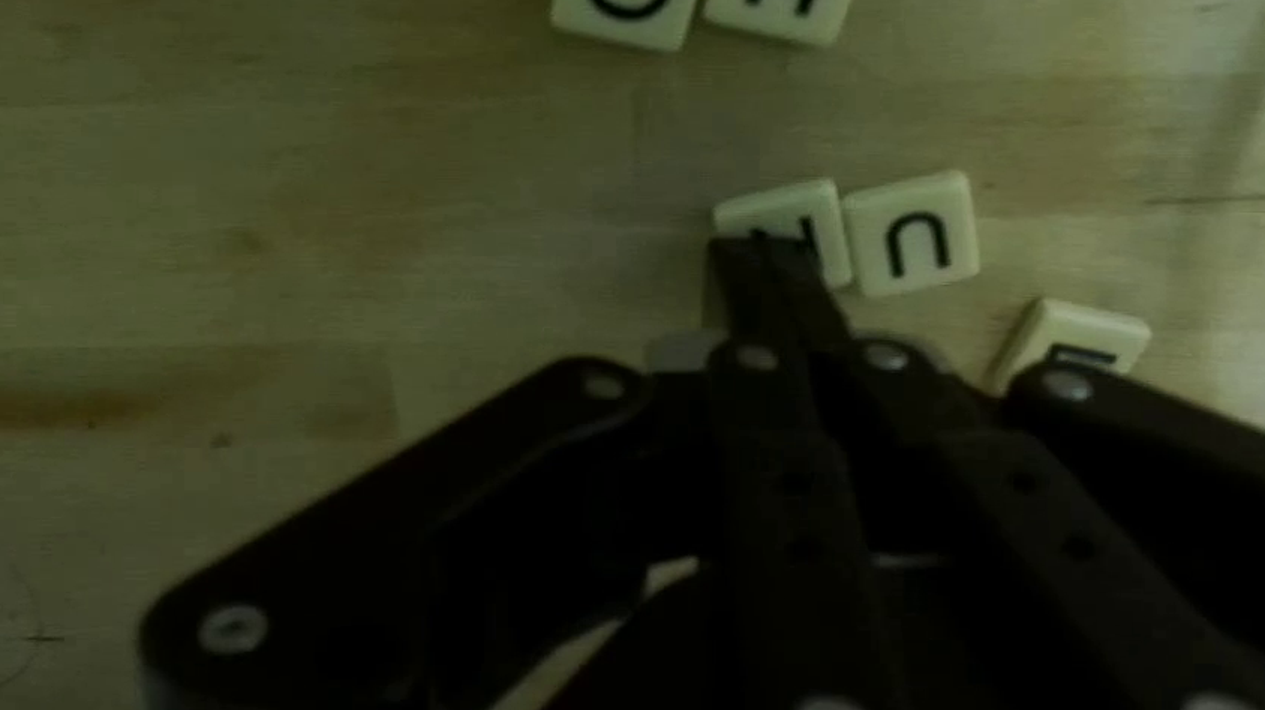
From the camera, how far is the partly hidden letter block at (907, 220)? 16.8 centimeters.
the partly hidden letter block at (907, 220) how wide 1.8 centimeters.
